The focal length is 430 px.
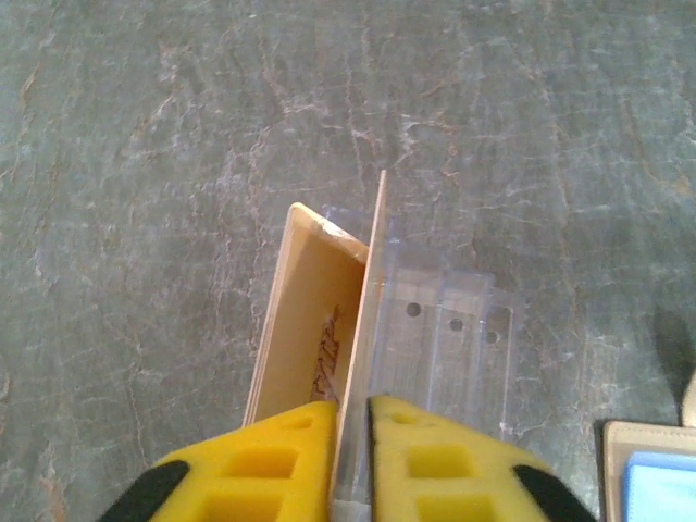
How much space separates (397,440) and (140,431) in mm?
187

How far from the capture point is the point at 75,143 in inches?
9.94

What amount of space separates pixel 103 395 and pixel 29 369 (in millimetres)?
42

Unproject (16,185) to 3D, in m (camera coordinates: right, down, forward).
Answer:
(-0.189, -0.044, 0.245)

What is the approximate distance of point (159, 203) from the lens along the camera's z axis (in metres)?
0.243

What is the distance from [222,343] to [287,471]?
170 mm

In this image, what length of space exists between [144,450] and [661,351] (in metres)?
0.272

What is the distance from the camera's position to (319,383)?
0.129 m

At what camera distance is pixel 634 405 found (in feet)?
0.716

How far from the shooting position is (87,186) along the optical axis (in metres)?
0.245

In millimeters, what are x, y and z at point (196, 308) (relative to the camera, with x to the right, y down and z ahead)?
(-78, 25, 228)

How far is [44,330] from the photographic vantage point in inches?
8.83

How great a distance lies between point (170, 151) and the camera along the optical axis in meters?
0.252

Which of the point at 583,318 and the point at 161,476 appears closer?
the point at 161,476

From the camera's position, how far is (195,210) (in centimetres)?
24.2

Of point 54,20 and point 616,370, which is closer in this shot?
point 616,370

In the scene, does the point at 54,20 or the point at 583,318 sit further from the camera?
the point at 54,20

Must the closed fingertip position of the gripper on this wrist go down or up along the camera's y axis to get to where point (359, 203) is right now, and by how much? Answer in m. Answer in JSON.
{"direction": "up", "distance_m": 0.068}

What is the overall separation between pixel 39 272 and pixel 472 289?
9.32 inches

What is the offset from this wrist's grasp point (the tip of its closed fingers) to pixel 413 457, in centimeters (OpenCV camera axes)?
(1.0, -0.3, -2.5)

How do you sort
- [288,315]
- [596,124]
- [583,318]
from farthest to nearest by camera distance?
[596,124], [583,318], [288,315]

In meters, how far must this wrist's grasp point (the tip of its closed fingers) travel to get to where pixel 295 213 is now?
0.059

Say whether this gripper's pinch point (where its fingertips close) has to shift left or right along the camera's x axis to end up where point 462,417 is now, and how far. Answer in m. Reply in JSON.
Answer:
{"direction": "right", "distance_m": 0.059}

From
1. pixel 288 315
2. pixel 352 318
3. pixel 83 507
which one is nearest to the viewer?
pixel 288 315

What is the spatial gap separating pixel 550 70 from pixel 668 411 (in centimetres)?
20.9

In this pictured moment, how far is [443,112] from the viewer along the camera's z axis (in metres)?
0.261

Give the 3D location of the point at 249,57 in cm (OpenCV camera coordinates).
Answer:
(-5.9, -13.0, 27.0)
